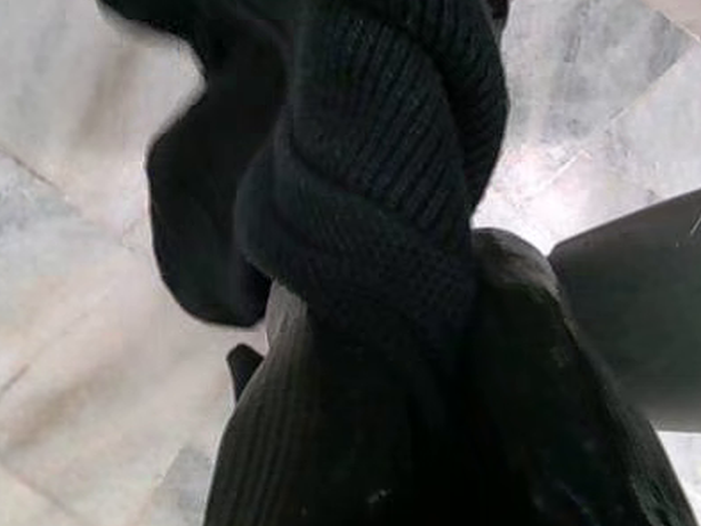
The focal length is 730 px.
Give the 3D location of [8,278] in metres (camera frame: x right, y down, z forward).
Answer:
(-0.370, 0.016, 0.780)

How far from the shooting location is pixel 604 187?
0.816 meters

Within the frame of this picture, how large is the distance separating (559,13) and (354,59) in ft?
2.772

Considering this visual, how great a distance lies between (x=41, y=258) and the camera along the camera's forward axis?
30.78 inches

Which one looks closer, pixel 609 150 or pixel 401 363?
pixel 401 363

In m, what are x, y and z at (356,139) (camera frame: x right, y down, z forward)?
(0.001, -0.011, 0.062)

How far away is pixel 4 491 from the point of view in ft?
2.543

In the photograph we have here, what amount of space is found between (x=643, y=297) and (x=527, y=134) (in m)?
0.589

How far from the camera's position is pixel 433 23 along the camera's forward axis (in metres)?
0.061

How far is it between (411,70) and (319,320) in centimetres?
2.3

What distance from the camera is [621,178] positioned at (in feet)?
2.681

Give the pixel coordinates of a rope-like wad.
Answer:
(370, 146)

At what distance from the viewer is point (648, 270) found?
255 millimetres

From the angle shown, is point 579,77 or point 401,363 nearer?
point 401,363

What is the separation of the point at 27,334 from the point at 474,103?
803 millimetres

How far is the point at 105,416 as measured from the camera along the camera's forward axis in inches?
30.75

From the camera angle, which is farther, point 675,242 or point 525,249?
point 675,242

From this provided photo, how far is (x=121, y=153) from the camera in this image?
0.788 m
